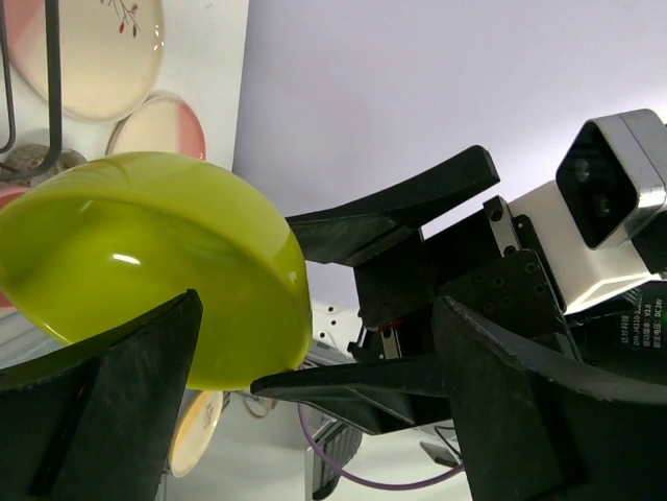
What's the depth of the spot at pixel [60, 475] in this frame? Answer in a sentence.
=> The distance between the lens and the spot at pixel [60, 475] is 7.4 cm.
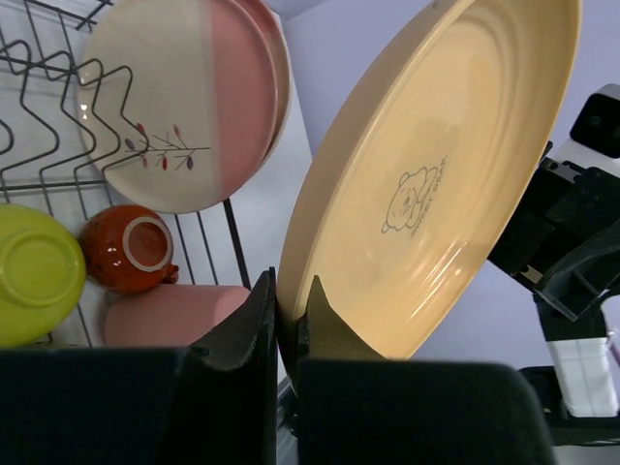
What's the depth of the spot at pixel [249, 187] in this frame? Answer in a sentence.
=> The distance between the lens and the spot at pixel [249, 187] is 63.6 cm.
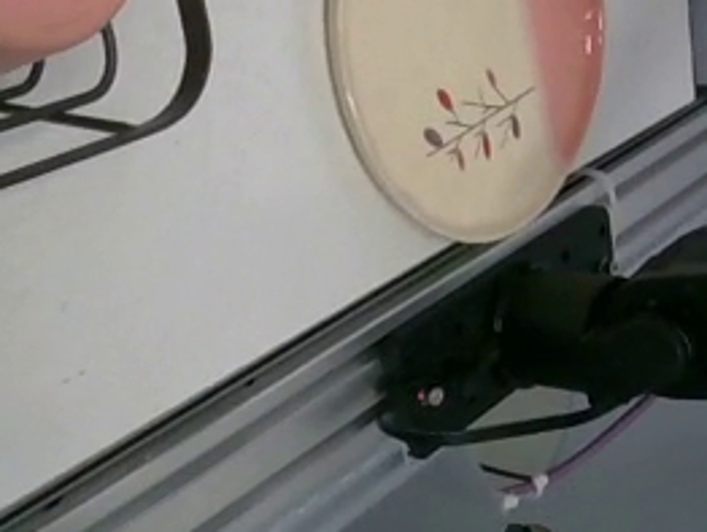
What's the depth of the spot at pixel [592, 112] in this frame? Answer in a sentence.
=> The distance between the lens and the spot at pixel [592, 112] is 62.6 cm.
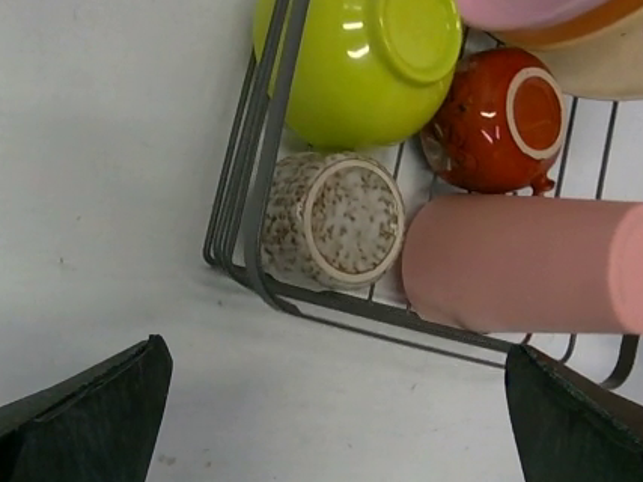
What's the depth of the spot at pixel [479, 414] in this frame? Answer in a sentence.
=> The distance between the lens and the spot at pixel [479, 414] is 41.8 cm.
